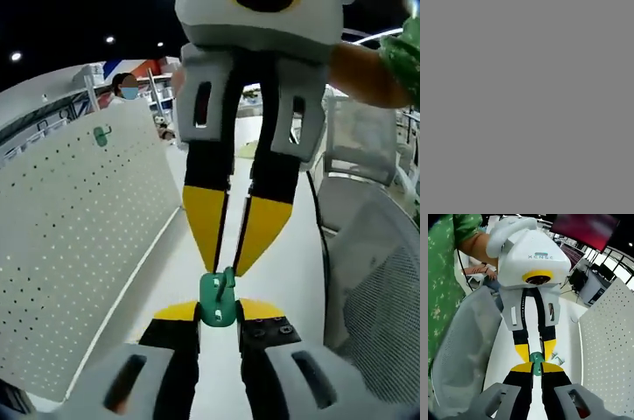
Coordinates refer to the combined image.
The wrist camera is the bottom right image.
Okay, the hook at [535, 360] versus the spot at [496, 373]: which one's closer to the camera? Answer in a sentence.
Between the hook at [535, 360] and the spot at [496, 373], the one closer to the camera is the hook at [535, 360].

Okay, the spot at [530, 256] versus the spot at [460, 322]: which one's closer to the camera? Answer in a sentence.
Between the spot at [530, 256] and the spot at [460, 322], the one closer to the camera is the spot at [530, 256].

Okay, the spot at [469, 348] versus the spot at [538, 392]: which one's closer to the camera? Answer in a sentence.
Between the spot at [469, 348] and the spot at [538, 392], the one closer to the camera is the spot at [469, 348].

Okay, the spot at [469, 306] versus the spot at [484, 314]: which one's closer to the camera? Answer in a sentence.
Between the spot at [469, 306] and the spot at [484, 314], the one closer to the camera is the spot at [469, 306].

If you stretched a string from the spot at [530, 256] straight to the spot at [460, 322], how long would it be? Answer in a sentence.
The spot at [530, 256] and the spot at [460, 322] are 25.1 centimetres apart.

